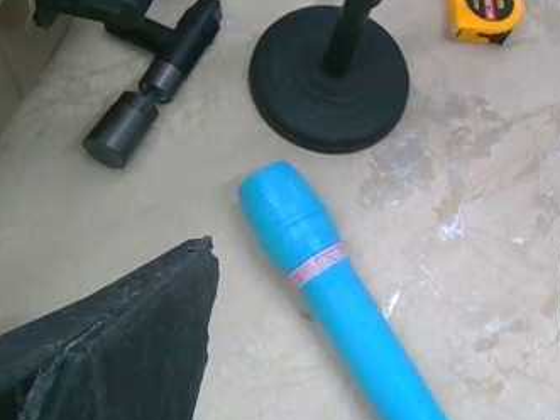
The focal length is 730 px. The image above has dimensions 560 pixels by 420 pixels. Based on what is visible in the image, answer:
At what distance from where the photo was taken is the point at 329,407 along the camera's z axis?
435mm

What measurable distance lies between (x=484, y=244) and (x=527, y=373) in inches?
3.39

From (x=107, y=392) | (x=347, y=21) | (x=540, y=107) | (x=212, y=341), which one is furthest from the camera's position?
(x=540, y=107)

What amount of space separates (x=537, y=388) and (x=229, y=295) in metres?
0.199

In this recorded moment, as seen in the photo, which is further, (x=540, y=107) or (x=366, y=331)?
(x=540, y=107)

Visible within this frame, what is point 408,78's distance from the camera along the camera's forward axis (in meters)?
0.501

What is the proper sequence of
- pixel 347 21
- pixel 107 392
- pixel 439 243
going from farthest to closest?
pixel 439 243 > pixel 347 21 > pixel 107 392

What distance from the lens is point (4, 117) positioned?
459 millimetres

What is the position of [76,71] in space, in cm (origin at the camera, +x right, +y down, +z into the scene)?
(-12.6, -8.9, 48.9)

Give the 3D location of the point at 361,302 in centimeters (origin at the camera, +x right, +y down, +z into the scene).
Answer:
(4.8, 5.3, 42.5)

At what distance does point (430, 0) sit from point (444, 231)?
0.601 ft

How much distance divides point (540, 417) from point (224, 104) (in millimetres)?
284

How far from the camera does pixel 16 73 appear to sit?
17.37 inches

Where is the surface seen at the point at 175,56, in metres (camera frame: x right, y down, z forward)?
(-0.064, -0.097, 0.474)

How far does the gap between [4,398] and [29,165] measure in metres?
0.406

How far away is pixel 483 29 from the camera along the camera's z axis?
50.7cm

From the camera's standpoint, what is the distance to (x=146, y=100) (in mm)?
460

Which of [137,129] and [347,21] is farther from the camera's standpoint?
[137,129]

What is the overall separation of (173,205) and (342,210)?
0.104 metres

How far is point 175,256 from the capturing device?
13.7 centimetres

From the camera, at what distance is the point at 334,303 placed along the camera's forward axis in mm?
425

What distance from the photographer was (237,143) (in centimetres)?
48.3

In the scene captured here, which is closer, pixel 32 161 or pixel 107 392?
pixel 107 392
